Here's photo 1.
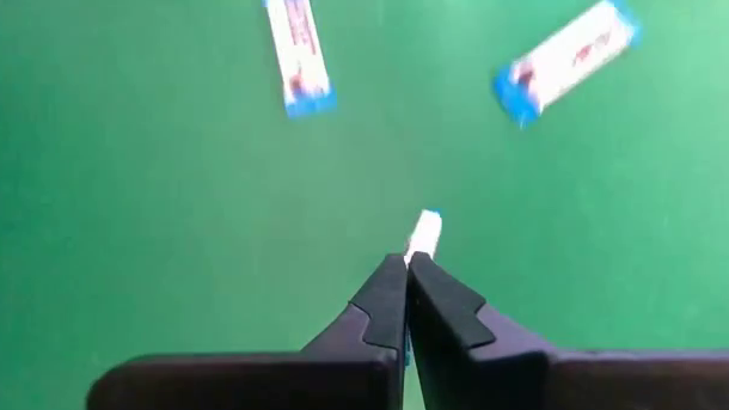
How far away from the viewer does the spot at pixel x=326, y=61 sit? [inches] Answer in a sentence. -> From the lens, the spot at pixel x=326, y=61 is about 10.1 inches away.
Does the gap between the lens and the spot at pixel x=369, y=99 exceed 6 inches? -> yes
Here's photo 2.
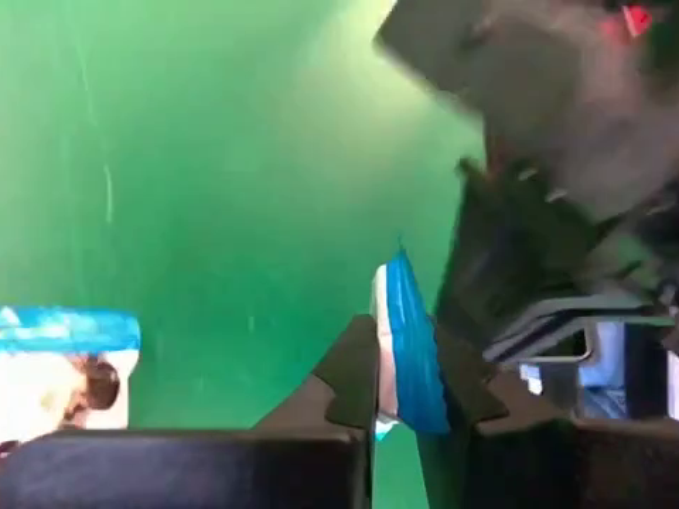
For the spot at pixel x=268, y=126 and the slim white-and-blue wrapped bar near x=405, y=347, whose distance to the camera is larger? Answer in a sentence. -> Between the spot at pixel x=268, y=126 and the slim white-and-blue wrapped bar near x=405, y=347, the greater distance from the camera belongs to the spot at pixel x=268, y=126.
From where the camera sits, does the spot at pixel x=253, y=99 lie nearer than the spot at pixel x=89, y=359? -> no
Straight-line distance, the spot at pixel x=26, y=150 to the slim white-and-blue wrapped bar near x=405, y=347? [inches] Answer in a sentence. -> The segment joining the spot at pixel x=26, y=150 and the slim white-and-blue wrapped bar near x=405, y=347 has a length of 3.8 inches.
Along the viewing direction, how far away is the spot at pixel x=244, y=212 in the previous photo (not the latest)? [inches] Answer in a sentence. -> Seen from the camera, the spot at pixel x=244, y=212 in the previous photo (not the latest) lies at a depth of 9.7 inches.
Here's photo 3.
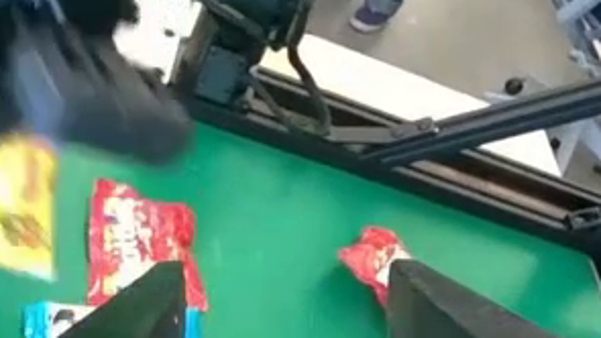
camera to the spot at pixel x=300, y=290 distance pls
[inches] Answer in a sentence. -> Seen from the camera, the spot at pixel x=300, y=290 lies at a depth of 16.7 inches.
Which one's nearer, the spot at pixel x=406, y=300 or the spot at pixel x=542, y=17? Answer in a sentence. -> Of the spot at pixel x=406, y=300 and the spot at pixel x=542, y=17, the camera is closer to the spot at pixel x=406, y=300.
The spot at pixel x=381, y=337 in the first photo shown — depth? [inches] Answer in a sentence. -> The spot at pixel x=381, y=337 in the first photo shown sits 2.4 inches from the camera.
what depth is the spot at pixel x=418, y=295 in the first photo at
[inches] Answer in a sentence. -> In camera coordinates, the spot at pixel x=418, y=295 in the first photo has a depth of 3.4 inches.
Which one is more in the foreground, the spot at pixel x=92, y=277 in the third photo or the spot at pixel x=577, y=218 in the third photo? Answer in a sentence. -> Of the spot at pixel x=577, y=218 in the third photo and the spot at pixel x=92, y=277 in the third photo, the one nearer the lens is the spot at pixel x=92, y=277 in the third photo.
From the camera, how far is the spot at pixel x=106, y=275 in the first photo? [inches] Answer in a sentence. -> The spot at pixel x=106, y=275 in the first photo has a depth from the camera of 9.9 inches.
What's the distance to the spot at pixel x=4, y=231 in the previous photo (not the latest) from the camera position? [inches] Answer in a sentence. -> The range from the camera to the spot at pixel x=4, y=231 in the previous photo (not the latest) is 4.0 inches.
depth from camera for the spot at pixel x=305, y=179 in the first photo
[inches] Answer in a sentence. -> Relative to the camera, the spot at pixel x=305, y=179 in the first photo sits at a depth of 9.7 inches.
